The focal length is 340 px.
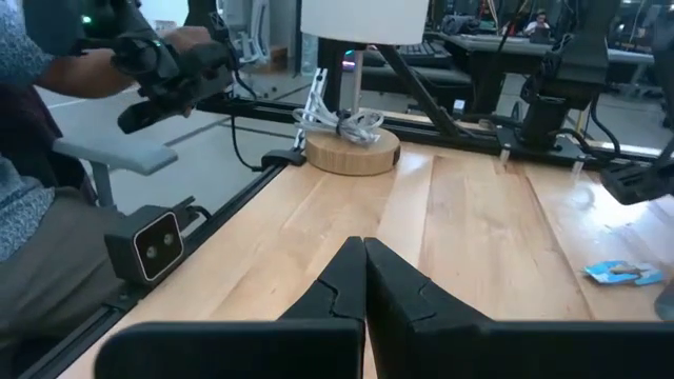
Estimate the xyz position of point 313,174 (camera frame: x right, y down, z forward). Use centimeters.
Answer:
(-2.9, -2.6, 46.9)

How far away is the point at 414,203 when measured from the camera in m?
0.412

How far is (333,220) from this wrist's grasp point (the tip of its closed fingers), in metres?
0.261

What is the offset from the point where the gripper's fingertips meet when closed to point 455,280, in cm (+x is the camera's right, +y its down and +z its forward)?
(9.5, 5.7, 18.8)

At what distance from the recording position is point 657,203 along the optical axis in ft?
1.474

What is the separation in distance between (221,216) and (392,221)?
18.3cm

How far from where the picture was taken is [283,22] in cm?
475.4

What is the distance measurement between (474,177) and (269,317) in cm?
36.4

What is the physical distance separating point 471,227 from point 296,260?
19.5 centimetres

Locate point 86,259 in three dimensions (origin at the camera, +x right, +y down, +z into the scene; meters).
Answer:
(-0.360, 0.096, 0.493)

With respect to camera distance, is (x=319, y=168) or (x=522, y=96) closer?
(x=319, y=168)

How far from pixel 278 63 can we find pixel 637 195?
5.100 m

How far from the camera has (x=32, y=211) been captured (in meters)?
0.480

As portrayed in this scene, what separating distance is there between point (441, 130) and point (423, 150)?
0.051m

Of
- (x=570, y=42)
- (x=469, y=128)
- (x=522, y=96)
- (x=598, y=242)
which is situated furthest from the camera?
(x=469, y=128)

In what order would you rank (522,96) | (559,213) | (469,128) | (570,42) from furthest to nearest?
(469,128)
(522,96)
(570,42)
(559,213)

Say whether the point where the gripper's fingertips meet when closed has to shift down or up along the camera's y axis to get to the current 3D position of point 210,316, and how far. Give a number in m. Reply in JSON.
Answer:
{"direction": "down", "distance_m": 0.071}

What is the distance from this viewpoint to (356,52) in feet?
1.511

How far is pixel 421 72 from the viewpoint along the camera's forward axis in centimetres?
92.9

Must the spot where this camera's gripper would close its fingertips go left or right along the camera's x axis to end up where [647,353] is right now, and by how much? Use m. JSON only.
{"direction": "right", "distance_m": 0.024}

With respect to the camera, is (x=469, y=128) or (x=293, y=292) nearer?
(x=293, y=292)

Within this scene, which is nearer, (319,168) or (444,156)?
(319,168)

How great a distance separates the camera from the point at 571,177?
1.676 ft

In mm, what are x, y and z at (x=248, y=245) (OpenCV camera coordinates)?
(-81, 49, 323)

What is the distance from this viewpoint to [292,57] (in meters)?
4.951

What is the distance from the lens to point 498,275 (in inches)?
12.04

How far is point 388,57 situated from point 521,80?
503 millimetres
